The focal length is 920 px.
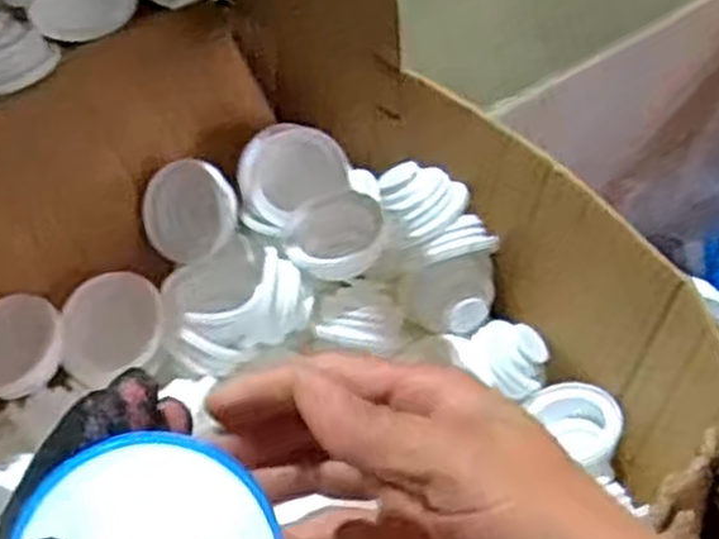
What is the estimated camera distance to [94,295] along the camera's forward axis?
2.031 feet

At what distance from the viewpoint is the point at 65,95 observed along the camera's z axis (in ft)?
2.15

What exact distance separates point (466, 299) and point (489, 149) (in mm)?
107

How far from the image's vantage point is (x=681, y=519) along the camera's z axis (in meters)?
0.46

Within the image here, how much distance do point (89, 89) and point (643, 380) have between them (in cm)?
43.2

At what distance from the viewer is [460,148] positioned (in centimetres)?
66.1

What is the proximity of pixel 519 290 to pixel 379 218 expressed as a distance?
11.6 centimetres

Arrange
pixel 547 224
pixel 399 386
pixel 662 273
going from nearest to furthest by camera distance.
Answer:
pixel 399 386, pixel 662 273, pixel 547 224

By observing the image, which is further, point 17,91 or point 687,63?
point 687,63

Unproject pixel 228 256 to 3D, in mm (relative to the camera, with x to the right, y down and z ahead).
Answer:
(-95, -10, 668)

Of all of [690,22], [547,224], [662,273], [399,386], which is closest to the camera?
[399,386]

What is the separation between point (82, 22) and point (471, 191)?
0.30 m

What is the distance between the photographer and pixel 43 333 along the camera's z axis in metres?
0.61

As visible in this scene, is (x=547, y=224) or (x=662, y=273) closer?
(x=662, y=273)

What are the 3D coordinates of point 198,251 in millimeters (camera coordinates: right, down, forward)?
(-116, -13, 661)

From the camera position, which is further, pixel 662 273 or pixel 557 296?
pixel 557 296

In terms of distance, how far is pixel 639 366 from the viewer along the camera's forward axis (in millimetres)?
600

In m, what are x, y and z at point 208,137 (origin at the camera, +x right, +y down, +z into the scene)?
(-0.116, -0.101, 0.702)

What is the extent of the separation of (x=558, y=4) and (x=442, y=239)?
89.7cm

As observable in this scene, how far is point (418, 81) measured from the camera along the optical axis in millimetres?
657

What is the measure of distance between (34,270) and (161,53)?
0.18 metres

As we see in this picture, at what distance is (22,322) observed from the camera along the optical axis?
0.60 meters

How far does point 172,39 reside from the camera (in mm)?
682
